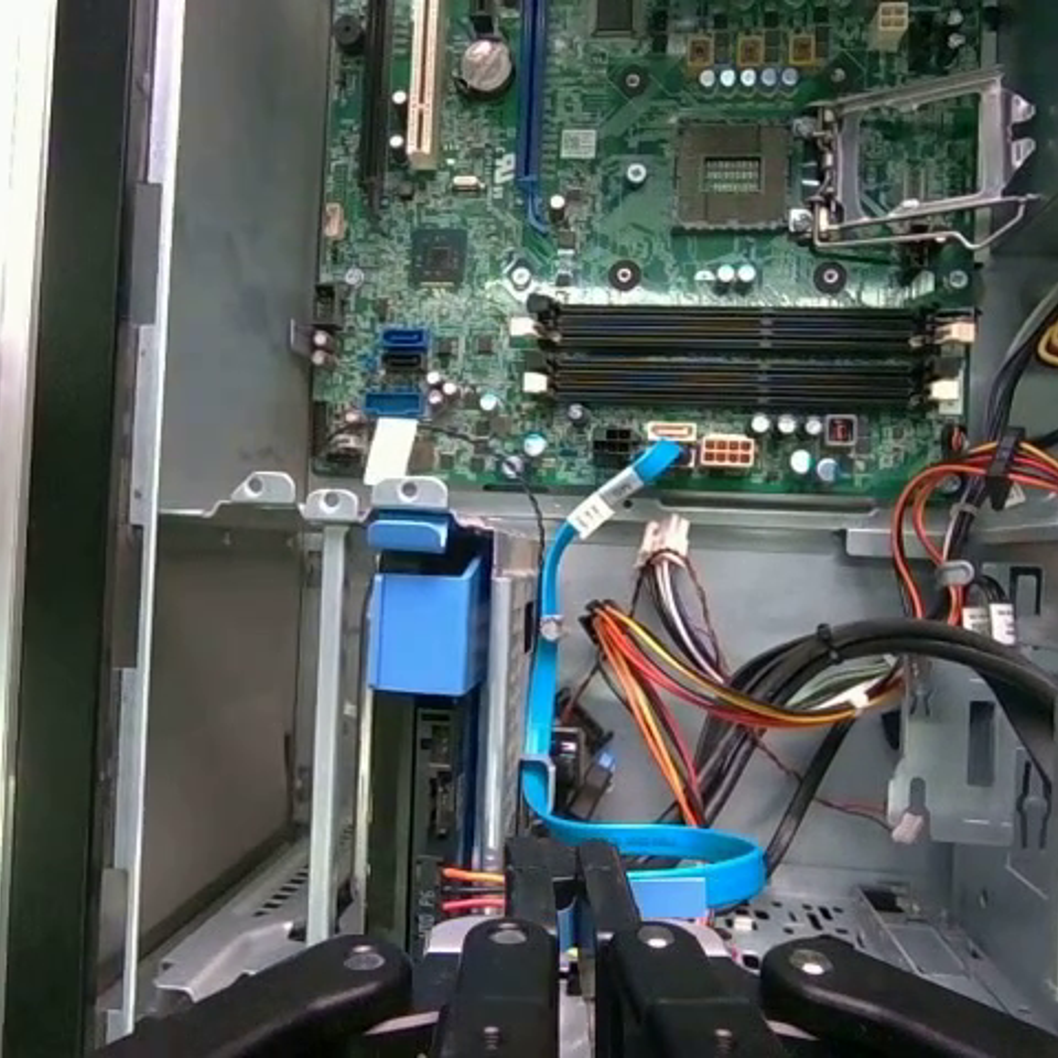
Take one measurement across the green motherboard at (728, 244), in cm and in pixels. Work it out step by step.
Physical size ≈ 24.2 cm
Edges: (322, 236), (968, 250)
Apparent size = √((968 - 322)² + (250 - 236)²) = 646 px
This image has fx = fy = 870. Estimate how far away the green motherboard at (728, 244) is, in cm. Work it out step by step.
Distance from the camera = focal length × physical size / apparent size = 870 × 24.2 / 646 = 32.6 cm
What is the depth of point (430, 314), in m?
0.341
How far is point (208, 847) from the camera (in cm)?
26.7
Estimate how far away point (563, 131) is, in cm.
33.5
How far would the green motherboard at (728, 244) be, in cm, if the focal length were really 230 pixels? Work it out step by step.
Distance from the camera = focal length × physical size / apparent size = 230 × 24.2 / 646 = 8.6 cm
